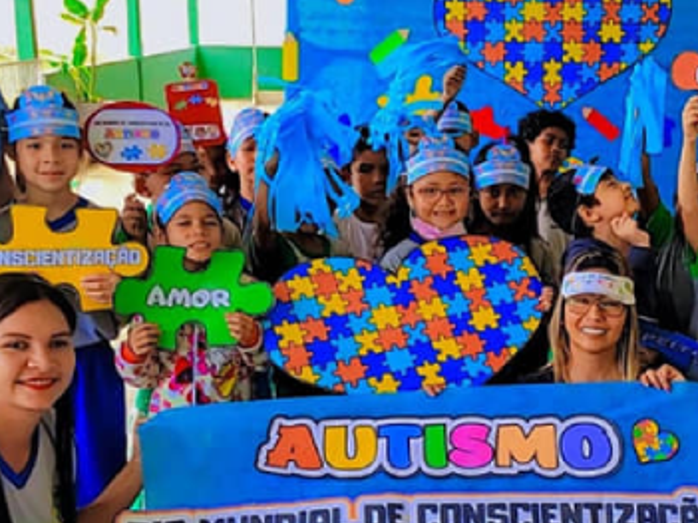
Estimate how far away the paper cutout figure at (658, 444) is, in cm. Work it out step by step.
Edge pixels: (631, 441), (679, 441)
True span ≈ 9.0 cm
Apparent span = 679 - 631 = 48 px
Focal length ≈ 1070 px
Depth = focal length × true span / apparent span = 1070 × 9.0 / 48 = 200.6 cm
